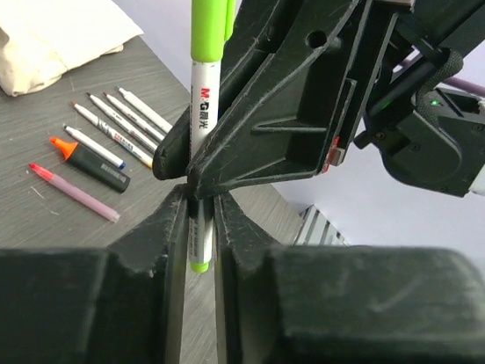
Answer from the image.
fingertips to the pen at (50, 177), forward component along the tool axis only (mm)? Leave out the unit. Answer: 120
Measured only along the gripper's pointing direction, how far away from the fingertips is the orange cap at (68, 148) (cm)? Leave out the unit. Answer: 16.1
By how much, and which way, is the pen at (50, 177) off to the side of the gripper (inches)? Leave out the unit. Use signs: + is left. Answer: 6.1
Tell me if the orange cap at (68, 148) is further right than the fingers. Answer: No
